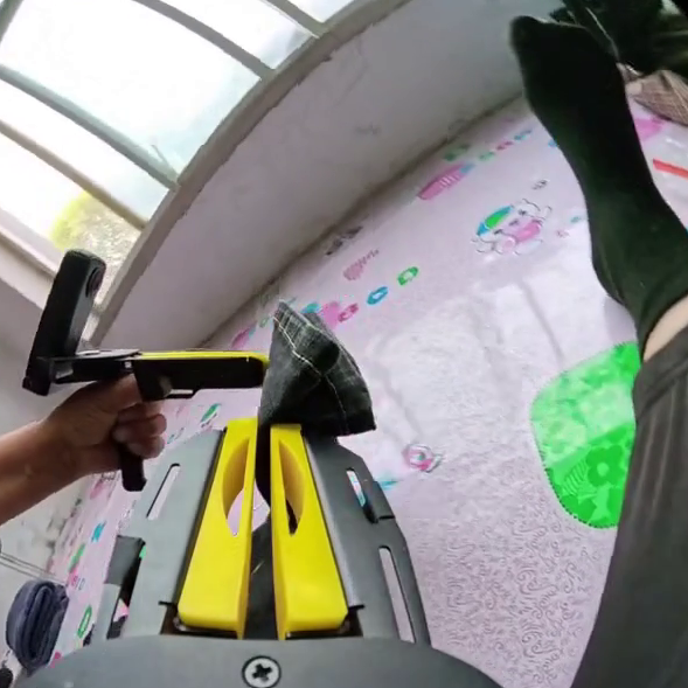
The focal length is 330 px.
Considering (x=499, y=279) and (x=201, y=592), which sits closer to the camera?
(x=201, y=592)

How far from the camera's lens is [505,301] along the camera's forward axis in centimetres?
36.7

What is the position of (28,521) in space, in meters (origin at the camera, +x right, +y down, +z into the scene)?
(-1.466, 0.775, 0.896)

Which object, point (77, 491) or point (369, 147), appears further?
point (77, 491)

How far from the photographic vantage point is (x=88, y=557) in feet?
2.044

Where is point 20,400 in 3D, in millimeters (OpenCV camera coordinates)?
(-1613, 192, 1107)

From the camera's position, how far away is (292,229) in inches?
43.41

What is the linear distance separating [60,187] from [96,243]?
0.331 metres

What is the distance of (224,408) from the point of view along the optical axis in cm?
70.7

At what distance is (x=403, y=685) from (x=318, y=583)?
28 millimetres

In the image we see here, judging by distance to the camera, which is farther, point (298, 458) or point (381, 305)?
point (381, 305)

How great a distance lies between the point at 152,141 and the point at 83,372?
1.308 metres

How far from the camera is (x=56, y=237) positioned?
3.873ft

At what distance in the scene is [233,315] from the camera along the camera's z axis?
125.6 cm

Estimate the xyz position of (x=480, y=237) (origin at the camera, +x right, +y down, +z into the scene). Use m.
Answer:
(0.212, -0.166, 0.492)

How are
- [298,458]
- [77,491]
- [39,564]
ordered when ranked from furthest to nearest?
[77,491] > [39,564] > [298,458]

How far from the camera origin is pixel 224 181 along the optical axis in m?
0.981

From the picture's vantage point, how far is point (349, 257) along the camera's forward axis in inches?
32.01

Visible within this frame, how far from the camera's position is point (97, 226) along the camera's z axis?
46.85 inches

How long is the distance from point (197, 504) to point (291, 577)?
3.0 centimetres

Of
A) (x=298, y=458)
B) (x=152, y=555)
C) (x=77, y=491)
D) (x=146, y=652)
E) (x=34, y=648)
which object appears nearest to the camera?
(x=146, y=652)

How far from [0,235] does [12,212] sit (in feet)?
0.460

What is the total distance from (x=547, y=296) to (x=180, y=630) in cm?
39.4
